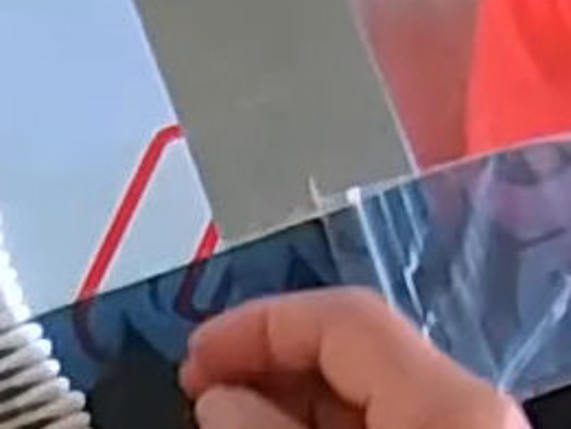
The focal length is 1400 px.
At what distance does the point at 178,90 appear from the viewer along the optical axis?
0.385 meters

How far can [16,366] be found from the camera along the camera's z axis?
14.13 inches

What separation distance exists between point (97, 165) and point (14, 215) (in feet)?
0.086

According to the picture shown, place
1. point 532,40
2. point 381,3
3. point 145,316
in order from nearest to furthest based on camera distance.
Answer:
point 145,316, point 532,40, point 381,3

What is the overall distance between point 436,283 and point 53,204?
0.341ft

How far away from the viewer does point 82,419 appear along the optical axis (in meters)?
0.359

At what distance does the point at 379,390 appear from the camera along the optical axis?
310 millimetres

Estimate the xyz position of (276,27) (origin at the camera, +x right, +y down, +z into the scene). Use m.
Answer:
(-0.003, -0.051, 0.391)

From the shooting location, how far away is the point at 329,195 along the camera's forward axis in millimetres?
382

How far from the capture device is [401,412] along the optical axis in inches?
12.01

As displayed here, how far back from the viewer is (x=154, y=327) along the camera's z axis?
1.211 feet

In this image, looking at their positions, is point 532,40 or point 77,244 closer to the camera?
point 77,244

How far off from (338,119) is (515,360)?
0.264ft

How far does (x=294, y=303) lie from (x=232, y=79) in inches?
3.22

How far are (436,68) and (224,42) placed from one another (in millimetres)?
495

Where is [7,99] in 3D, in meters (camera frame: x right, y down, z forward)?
(-0.074, -0.031, 0.376)

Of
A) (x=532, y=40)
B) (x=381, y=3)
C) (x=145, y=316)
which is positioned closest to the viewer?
(x=145, y=316)

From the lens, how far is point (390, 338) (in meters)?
0.313

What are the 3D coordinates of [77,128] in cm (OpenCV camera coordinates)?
(-5.6, -2.3, 37.7)

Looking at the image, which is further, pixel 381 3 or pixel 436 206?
pixel 381 3

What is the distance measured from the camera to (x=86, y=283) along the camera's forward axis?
369 mm

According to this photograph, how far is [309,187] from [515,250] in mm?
58
